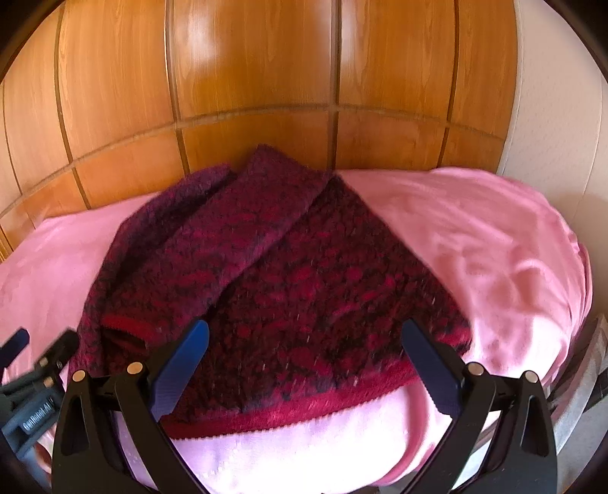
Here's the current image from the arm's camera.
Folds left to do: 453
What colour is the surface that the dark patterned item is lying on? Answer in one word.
Pink

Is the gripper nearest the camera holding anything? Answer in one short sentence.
No, its jaws are open and nothing is held between them.

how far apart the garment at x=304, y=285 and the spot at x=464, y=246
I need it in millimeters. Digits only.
271

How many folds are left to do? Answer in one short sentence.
There are 453 folds left to do.

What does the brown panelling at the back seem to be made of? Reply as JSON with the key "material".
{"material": "wood"}

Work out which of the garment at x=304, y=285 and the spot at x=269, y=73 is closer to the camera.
garment at x=304, y=285

